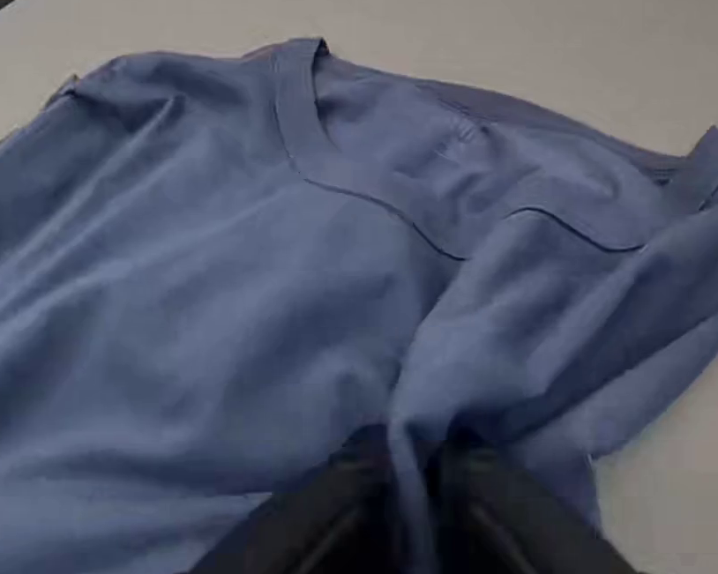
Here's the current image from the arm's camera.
Q: camera to the spot at pixel (179, 280) distance pls
Measure in centimetres. Digits only.
A: 15.9
Q: quick q: the spot at pixel (521, 386) under 18 cm from the cam? Reply YES or NO.
A: YES
Q: Would you say the spot at pixel (209, 269) or the spot at pixel (139, 70) is farther from the camera?
A: spot at pixel (139, 70)
